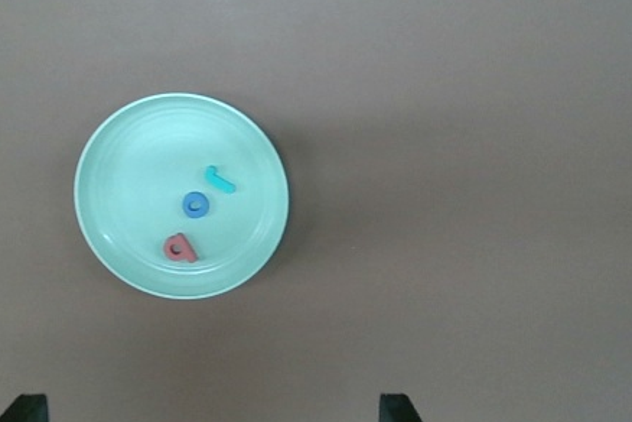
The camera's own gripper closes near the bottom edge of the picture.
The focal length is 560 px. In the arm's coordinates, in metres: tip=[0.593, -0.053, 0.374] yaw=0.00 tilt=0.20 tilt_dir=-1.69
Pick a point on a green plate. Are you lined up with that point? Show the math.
Green plate: at (165, 148)
Where the gripper would land: (248, 146)
Offset right in the image ≈ -0.078 m
Offset up in the image ≈ -0.001 m
Image right, in the arm's axes = (cos(yaw), sin(yaw)) = (cos(0.00), sin(0.00)) = (1.000, 0.000)
Image up, in the arm's axes = (-sin(yaw), cos(yaw)) = (0.000, 1.000)
Move = offset right × image right + offset up × image up = -0.078 × (1.000, 0.000) + (-0.001) × (0.000, 1.000) = (-0.078, -0.001) m
Target = tip + move = (0.593, -0.053) + (-0.078, -0.001) = (0.515, -0.054) m
Distance to move = √((-0.078)² + (-0.001)²) = 0.078 m
Lined up (within 0.02 m)? 0.078 ≥ 0.02, so no
